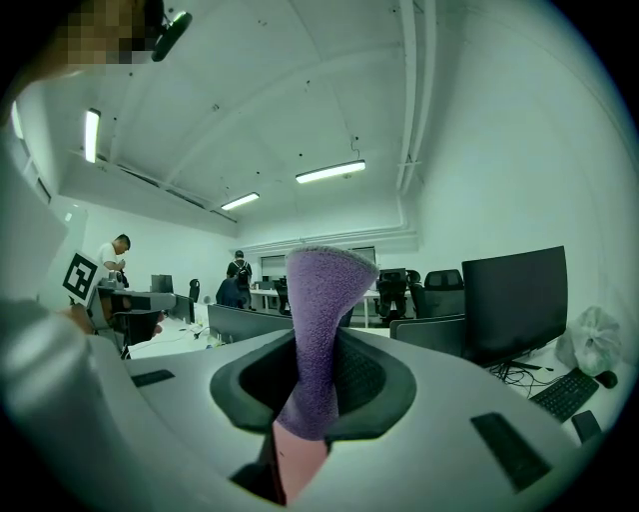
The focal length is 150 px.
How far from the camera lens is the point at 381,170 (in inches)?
108.05

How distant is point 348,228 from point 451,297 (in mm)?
2559

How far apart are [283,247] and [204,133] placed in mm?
3078

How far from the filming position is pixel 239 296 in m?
1.816

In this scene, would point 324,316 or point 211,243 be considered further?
point 211,243

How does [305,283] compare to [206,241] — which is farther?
[206,241]

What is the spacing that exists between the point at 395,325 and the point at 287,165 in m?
3.254

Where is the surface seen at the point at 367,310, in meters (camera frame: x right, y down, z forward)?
(1.024, 1.146, 2.850)

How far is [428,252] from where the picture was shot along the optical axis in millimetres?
2499

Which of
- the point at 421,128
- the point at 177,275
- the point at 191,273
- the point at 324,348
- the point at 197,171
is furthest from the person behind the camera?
the point at 191,273

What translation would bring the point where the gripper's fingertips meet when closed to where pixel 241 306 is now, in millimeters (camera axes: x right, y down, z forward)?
(-975, 634, 1678)

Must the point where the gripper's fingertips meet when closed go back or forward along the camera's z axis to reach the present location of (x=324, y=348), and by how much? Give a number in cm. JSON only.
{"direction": "back", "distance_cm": 2.6}

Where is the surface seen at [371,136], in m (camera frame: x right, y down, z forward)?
(0.927, -1.973, 2.096)

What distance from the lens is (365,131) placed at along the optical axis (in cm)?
201.5

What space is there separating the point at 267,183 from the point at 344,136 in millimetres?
2000

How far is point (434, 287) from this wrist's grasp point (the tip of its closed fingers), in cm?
158.1

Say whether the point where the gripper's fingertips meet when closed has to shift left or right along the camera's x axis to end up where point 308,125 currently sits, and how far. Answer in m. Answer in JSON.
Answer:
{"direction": "left", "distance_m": 0.132}

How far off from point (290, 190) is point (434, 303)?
3584 millimetres

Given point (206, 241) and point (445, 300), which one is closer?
point (445, 300)

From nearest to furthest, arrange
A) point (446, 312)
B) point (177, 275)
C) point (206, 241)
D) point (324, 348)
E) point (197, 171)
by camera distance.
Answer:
point (324, 348)
point (446, 312)
point (197, 171)
point (177, 275)
point (206, 241)

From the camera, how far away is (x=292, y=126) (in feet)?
6.414

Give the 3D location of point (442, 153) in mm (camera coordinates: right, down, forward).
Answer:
(1619, -1287, 1395)

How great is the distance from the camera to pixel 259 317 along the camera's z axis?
0.735 m

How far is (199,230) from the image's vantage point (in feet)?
11.820

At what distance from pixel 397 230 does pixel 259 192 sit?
3.410 meters

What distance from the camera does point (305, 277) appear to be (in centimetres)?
9.3

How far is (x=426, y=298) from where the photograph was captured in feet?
4.122
